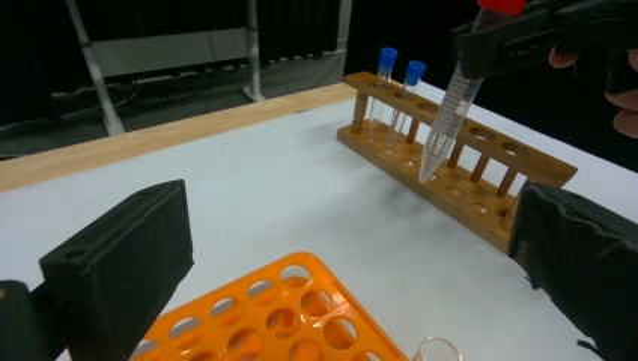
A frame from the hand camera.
Tell me how far into the scene point (224, 92) sits, measured from the camera. Give it in cm.
197.6 centimetres
Depth check: which is nearer the camera, point (399, 310) or point (411, 214)?
point (399, 310)
Distance of point (146, 226) from the lens? Give it in cm.
6.8 centimetres
Given point (557, 321) and point (385, 38), return the one closer to the camera.
point (557, 321)
Point (137, 50) closer than 300 centimetres to the lens? True or false?
true
How far from point (411, 214) is point (146, 226)? Give it in cm.
29.1 centimetres
how far apart point (224, 92) and point (557, 321)
Give it in cm.
199.4 centimetres
